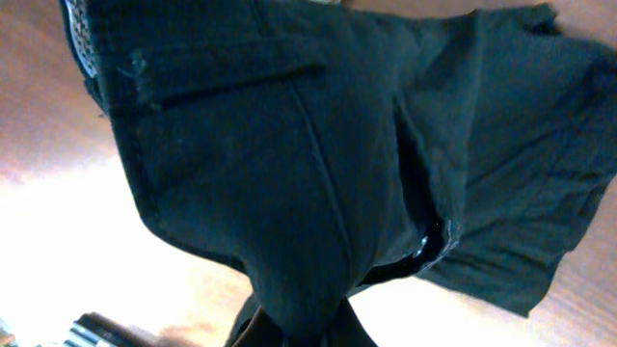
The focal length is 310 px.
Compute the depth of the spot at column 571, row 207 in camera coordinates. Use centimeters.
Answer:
About 34.4 centimeters.
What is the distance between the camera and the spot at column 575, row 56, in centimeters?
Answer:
About 32.6 centimeters.
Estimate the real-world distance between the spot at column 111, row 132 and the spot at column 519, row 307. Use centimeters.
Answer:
About 54.5 centimeters.
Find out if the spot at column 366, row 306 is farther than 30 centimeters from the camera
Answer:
Yes.
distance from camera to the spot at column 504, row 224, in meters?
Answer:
About 0.350 meters.
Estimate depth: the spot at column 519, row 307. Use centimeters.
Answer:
About 36.2 centimeters.
